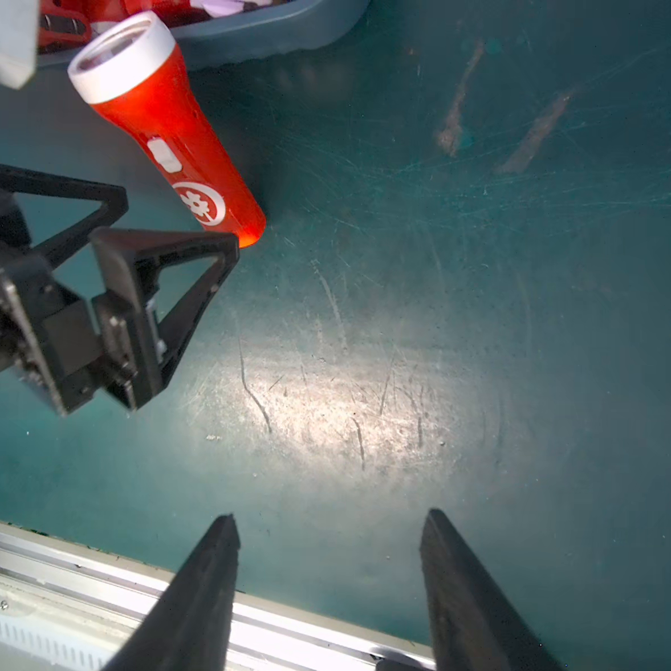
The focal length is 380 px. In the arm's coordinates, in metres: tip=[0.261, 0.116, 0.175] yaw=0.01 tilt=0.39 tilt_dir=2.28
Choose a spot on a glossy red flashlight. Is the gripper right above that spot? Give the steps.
Glossy red flashlight: pixel (126, 74)
Where the gripper would land: (391, 368)
Gap right in the picture ≈ -0.104 m
Gap up in the picture ≈ 0.136 m
Picture right, in the arm's axes = (cos(yaw), sin(yaw)) = (cos(0.01), sin(0.01)) = (1.000, 0.010)
Picture up, in the arm's axes = (-sin(yaw), cos(yaw)) = (-0.010, 1.000)
Move = gap right · picture right + gap up · picture up = -0.104 · (1.000, 0.010) + 0.136 · (-0.010, 1.000) = (-0.105, 0.135) m
New position = tip + move = (0.261, 0.116) + (-0.105, 0.135) = (0.156, 0.251) m
Distance to move = √((-0.105)² + 0.135²) = 0.171 m
Lined up (within 0.02 m)? 0.171 ≥ 0.02, so no
